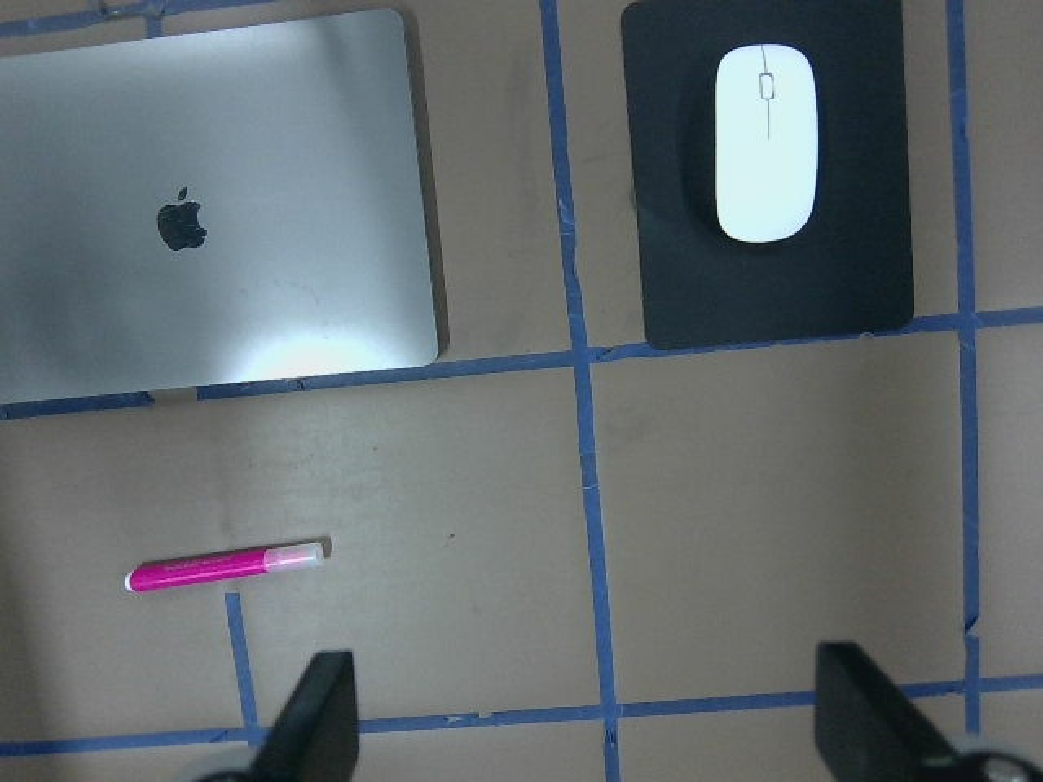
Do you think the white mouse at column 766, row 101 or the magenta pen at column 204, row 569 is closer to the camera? the white mouse
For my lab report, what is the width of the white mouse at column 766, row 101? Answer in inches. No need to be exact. I'd put it at 2 inches.
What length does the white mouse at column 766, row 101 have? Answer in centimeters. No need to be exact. 11 centimeters, roughly.
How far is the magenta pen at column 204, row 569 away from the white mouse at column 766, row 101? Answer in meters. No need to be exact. Approximately 0.46 meters.
